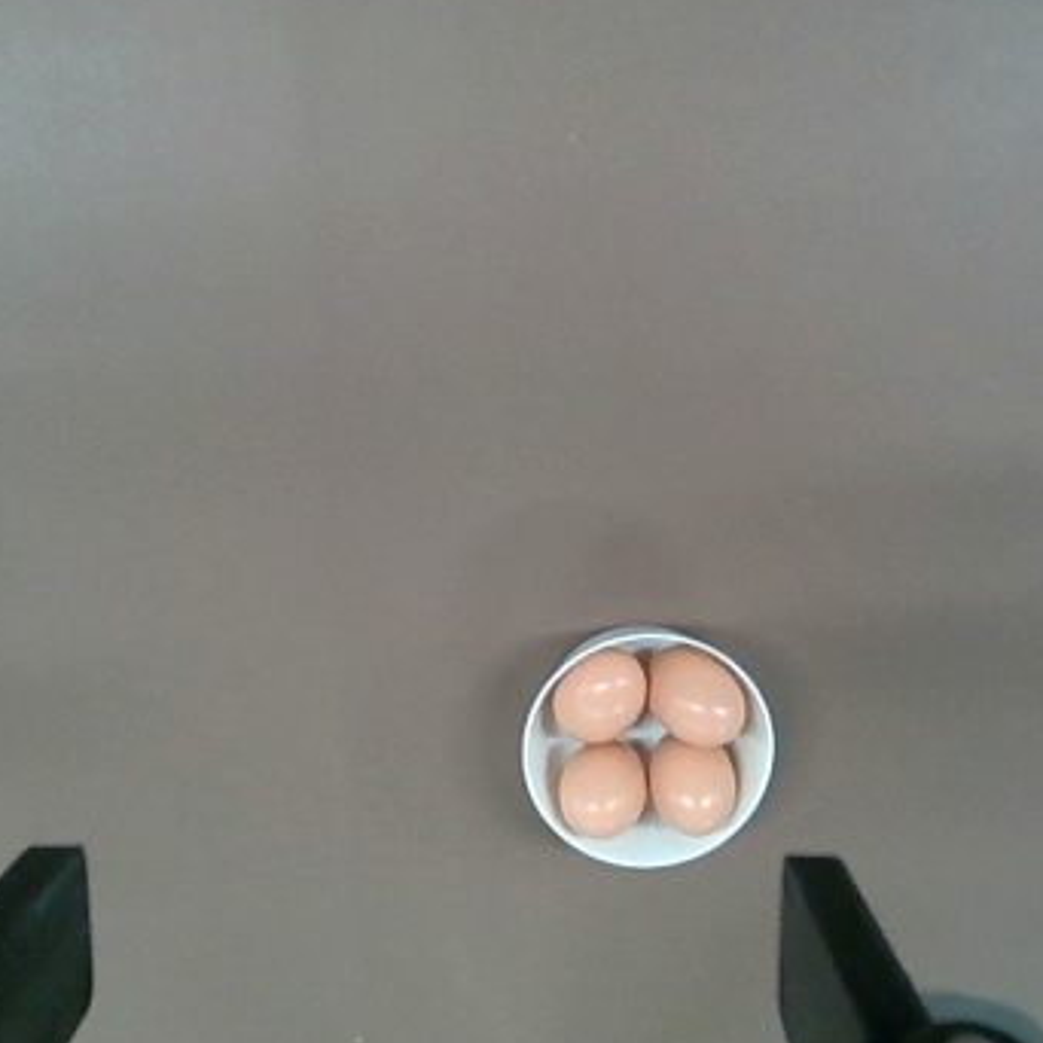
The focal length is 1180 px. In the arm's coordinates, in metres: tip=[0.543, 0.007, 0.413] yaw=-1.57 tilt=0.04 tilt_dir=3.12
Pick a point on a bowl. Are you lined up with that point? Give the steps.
Bowl: pixel (645, 748)
Spot straight below the gripper: (492, 438)
Offset right in the picture ≈ 0.071 m
Offset up in the picture ≈ -0.150 m
Picture right, in the arm's axes = (cos(yaw), sin(yaw)) = (cos(-1.57), sin(-1.57)) = (0.001, -1.000)
Picture up, in the arm's axes = (-sin(yaw), cos(yaw)) = (1.000, 0.001)
Move = offset right × picture right + offset up × picture up = 0.071 × (0.001, -1.000) + (-0.150) × (1.000, 0.001) = (-0.150, -0.071) m
Target = tip + move = (0.543, 0.007) + (-0.150, -0.071) = (0.393, -0.064) m
Length of the move = √((-0.150)² + (-0.071)²) = 0.166 m
Lined up (within 0.02 m)? 0.166 ≥ 0.02, so no
